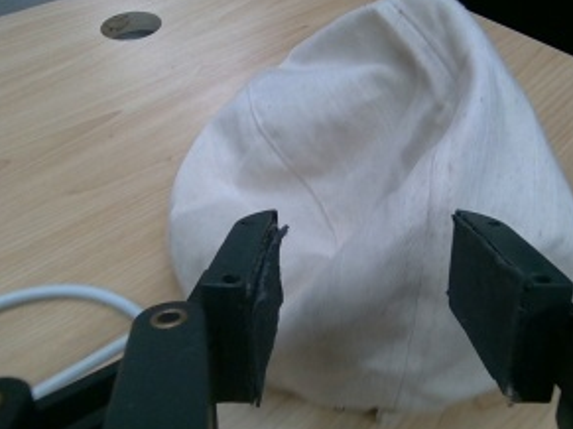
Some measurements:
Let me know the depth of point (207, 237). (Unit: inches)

7.7 inches

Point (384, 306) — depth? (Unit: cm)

12.4 centimetres

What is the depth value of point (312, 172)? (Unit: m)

0.202 metres

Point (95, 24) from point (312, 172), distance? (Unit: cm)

28.9 centimetres

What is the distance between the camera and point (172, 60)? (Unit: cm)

34.1 centimetres

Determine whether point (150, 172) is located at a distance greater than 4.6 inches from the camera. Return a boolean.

True

